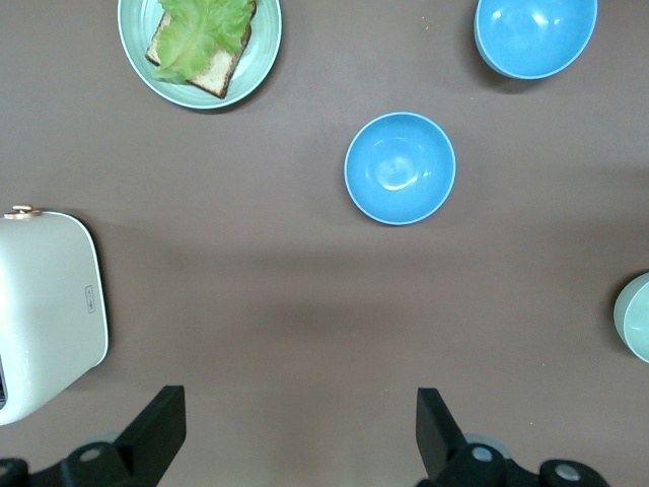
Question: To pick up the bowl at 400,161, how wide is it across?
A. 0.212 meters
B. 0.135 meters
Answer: B. 0.135 meters

